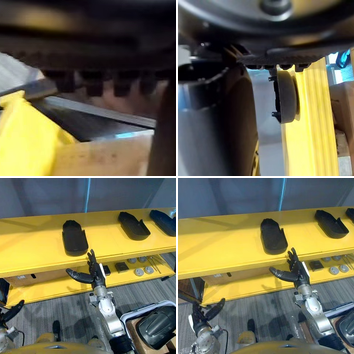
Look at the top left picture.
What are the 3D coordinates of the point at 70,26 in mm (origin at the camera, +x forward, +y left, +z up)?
(53, 4, 13)

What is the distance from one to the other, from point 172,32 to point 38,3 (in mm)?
29

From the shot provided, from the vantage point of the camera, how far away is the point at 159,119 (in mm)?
74

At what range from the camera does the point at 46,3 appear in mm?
49

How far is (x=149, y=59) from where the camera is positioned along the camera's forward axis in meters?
0.065

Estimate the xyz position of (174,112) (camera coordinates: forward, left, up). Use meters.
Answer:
(0.062, -0.024, -0.007)

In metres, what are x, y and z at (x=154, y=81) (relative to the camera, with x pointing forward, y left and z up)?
(0.092, -0.027, 0.003)

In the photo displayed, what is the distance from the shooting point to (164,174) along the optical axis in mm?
63

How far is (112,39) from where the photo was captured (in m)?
0.055

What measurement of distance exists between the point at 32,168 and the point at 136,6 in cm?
60.3

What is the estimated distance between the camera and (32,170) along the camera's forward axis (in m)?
0.587

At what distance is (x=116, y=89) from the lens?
0.105 m

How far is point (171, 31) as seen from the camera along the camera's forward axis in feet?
0.170

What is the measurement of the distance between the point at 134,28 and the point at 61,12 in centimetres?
1.6

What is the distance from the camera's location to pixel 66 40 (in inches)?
2.24
